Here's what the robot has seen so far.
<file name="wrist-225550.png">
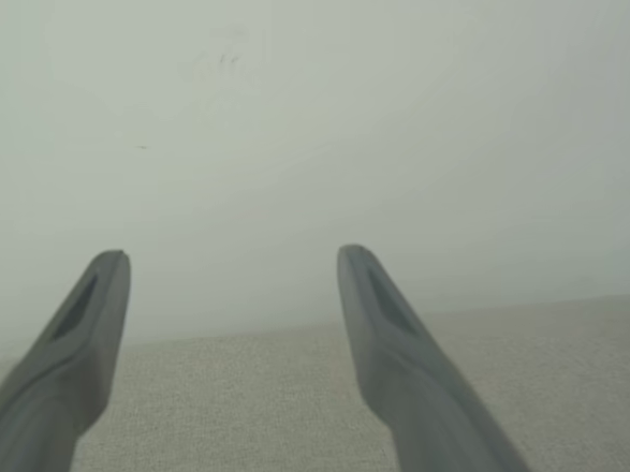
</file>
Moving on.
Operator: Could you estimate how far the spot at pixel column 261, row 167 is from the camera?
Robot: Estimated at 0.618 m.
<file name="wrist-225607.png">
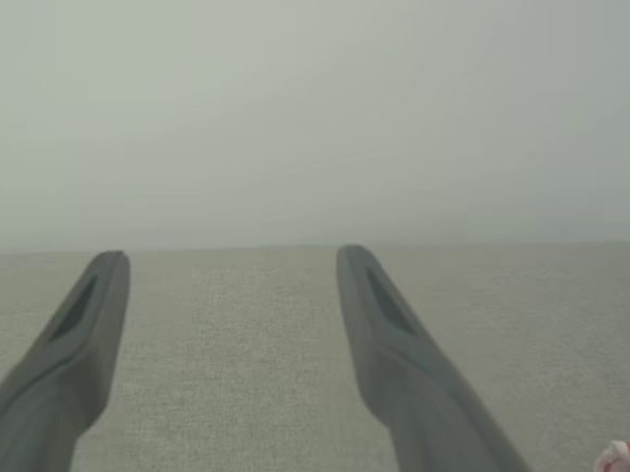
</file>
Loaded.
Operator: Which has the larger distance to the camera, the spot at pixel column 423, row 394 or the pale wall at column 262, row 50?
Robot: The pale wall at column 262, row 50 lies farther out.
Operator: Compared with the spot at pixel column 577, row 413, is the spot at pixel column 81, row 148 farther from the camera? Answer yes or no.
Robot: yes
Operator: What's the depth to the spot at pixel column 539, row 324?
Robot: Roughly 0.386 m from the viewpoint.
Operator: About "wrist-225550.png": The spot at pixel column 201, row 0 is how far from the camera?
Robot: 0.546 m or so.
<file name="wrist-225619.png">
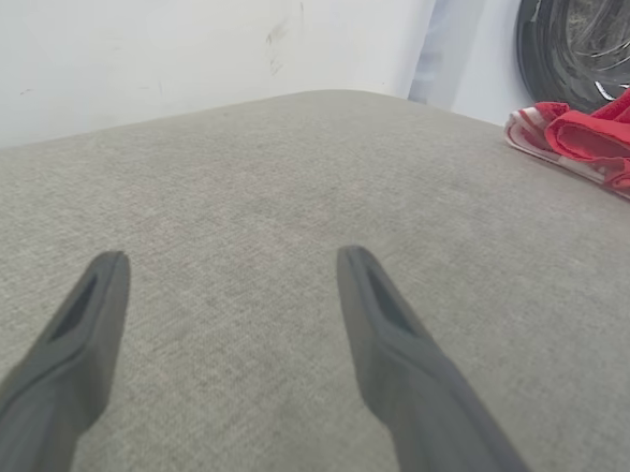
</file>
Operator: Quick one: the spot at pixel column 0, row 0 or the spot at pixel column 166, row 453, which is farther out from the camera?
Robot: I think the spot at pixel column 0, row 0.
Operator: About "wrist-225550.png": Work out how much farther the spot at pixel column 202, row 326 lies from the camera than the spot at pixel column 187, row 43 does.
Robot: 0.115 m.
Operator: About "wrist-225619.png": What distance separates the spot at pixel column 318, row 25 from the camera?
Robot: About 0.786 m from the camera.
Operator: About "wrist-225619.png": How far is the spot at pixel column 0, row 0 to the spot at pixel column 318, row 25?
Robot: 0.481 m or so.
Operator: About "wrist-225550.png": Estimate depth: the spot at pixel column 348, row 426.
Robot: Approximately 0.367 m.
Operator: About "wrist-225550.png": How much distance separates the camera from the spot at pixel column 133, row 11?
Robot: Looks like 0.536 m.
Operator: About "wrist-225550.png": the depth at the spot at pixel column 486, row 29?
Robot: It's roughly 0.616 m from the lens.
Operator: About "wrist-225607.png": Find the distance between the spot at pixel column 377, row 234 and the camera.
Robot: Around 0.696 m.
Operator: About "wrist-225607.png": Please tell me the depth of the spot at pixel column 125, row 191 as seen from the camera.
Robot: Approximately 0.622 m.
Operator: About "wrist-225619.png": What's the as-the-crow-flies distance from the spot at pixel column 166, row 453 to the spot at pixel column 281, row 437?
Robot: Just about 0.031 m.
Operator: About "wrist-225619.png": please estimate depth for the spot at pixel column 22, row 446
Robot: The camera is 0.064 m from the spot at pixel column 22, row 446.
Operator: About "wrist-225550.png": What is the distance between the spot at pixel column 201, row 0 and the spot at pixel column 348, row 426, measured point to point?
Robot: The distance is about 0.446 m.
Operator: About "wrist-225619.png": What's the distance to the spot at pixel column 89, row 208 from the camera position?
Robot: That's 0.234 m.
